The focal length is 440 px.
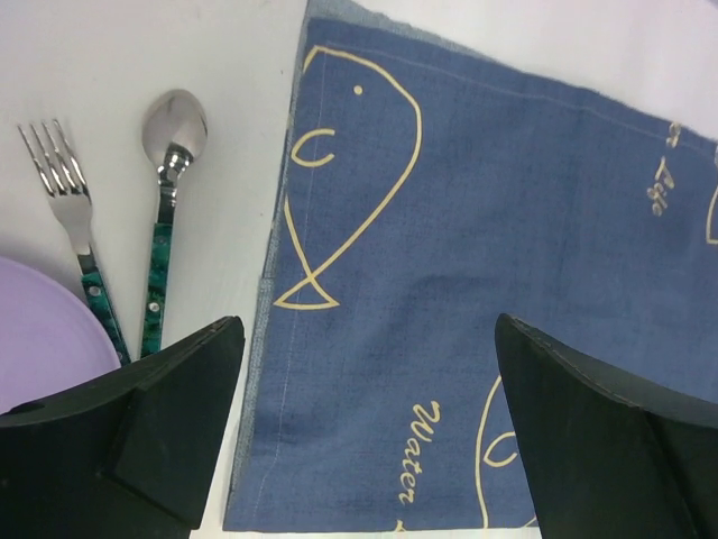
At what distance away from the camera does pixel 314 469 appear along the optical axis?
13.51 inches

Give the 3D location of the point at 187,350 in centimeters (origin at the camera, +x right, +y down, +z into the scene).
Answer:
(-4.4, 2.0, 11.0)

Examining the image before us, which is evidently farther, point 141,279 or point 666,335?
point 666,335

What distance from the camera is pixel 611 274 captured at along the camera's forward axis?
0.434 meters

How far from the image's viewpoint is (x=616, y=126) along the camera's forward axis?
0.436 metres

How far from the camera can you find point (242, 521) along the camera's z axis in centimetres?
32.7

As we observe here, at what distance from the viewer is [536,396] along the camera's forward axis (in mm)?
113

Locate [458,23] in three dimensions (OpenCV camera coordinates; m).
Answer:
(0.082, -0.218, 0.383)

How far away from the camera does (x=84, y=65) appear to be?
29.4 centimetres

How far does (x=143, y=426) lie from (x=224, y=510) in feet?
0.947

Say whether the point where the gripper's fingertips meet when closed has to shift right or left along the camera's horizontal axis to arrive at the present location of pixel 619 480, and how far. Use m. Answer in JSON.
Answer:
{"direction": "right", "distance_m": 0.044}

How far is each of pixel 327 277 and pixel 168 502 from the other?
0.253 m

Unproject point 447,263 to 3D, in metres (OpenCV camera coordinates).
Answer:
(0.071, -0.006, 0.377)

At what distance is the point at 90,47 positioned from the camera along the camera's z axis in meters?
0.295

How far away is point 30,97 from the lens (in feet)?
0.935

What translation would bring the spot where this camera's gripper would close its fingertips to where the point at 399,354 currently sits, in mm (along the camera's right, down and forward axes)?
(28, 50, 214)

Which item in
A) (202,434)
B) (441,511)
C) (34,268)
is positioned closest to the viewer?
(202,434)

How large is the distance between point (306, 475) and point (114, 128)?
0.955 ft

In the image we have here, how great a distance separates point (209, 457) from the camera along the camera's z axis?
120 millimetres

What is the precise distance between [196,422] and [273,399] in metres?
0.231

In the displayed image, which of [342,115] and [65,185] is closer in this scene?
[65,185]

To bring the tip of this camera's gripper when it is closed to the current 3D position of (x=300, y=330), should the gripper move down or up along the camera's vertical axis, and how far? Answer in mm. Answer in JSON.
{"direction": "down", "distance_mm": 27}

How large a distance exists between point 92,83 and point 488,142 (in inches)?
12.26

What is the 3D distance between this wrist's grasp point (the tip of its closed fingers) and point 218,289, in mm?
205

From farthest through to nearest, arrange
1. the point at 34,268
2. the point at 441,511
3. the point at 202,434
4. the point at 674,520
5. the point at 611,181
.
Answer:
the point at 611,181 → the point at 441,511 → the point at 34,268 → the point at 202,434 → the point at 674,520

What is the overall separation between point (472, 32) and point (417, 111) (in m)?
0.096

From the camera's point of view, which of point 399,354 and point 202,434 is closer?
point 202,434
